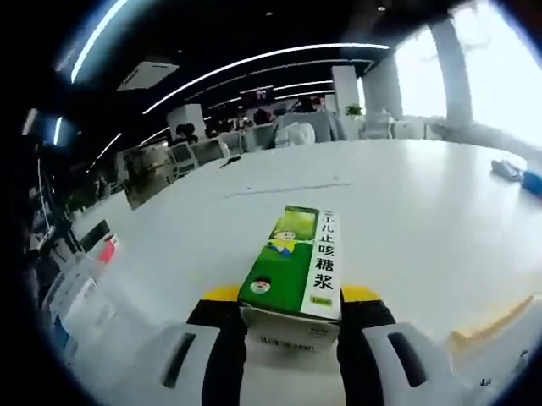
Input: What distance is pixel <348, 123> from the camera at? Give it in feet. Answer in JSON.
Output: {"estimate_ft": 10.2}
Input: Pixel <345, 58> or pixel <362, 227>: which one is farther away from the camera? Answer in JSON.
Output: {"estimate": "pixel <345, 58>"}
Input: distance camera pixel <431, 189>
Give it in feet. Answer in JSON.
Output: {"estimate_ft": 0.9}
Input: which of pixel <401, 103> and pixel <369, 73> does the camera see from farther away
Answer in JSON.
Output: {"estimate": "pixel <369, 73>"}
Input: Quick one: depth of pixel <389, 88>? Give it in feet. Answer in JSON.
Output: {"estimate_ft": 11.0}
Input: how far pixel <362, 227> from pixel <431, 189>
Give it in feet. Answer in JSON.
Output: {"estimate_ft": 0.7}
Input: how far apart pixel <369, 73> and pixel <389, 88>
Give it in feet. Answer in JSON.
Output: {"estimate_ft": 4.1}
